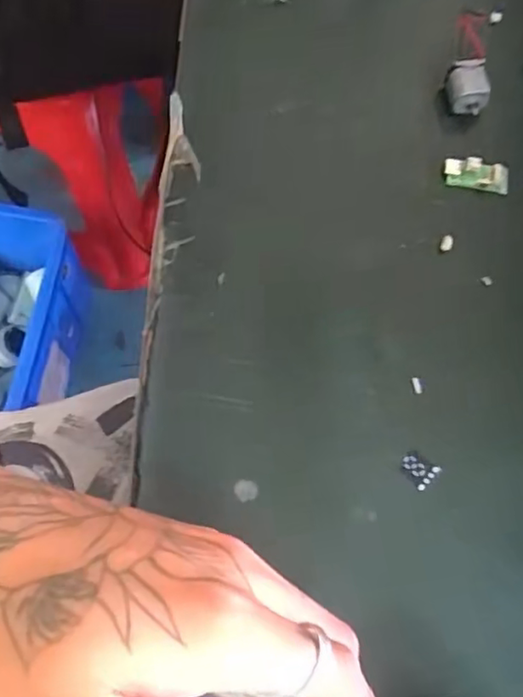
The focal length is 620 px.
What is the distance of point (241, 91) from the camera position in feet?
1.306

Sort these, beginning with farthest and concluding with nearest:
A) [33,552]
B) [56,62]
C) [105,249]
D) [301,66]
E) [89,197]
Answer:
[105,249]
[89,197]
[56,62]
[301,66]
[33,552]

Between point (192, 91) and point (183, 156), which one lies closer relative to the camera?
point (183, 156)

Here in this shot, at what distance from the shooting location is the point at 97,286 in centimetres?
105.9

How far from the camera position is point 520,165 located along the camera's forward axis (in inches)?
12.59

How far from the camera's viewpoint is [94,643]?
152mm

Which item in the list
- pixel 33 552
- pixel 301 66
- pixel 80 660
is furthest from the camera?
pixel 301 66

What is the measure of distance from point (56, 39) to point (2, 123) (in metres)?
0.130

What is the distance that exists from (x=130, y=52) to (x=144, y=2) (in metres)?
0.059

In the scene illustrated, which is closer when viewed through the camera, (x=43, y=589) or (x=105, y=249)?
(x=43, y=589)

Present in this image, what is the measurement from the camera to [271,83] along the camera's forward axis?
1.294 ft

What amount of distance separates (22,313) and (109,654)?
87.7cm

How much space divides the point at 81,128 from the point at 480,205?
61.3 cm

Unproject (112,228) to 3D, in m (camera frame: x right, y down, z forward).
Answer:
(-0.233, -0.187, 0.977)

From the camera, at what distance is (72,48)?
24.61 inches

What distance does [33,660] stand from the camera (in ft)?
0.490

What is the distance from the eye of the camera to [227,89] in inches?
15.57

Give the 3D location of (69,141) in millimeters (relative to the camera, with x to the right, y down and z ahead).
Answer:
(-238, -256, 779)

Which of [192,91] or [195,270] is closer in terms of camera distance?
[195,270]

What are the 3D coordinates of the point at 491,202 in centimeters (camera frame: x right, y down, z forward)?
(11.2, -7.1, 31.0)

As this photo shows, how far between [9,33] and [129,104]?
503 mm

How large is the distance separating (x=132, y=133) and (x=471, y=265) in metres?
0.968

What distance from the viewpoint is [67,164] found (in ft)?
2.664
